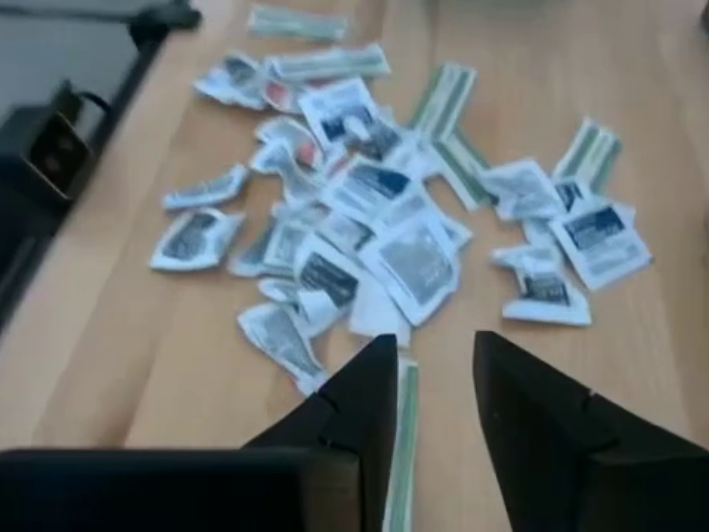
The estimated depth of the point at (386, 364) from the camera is 8.6 centimeters.
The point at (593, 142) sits 33.3 centimeters from the camera.
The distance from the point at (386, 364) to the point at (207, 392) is 19.8 centimeters.
